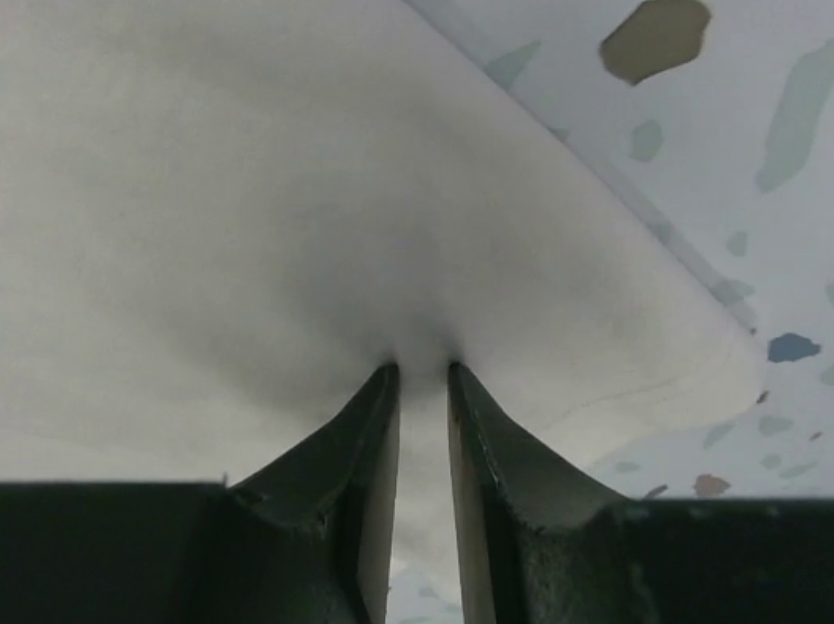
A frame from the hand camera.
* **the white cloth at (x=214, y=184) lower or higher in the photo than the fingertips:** Higher.
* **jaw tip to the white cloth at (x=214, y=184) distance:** 7 cm.
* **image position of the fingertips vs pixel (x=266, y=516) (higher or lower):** Higher.
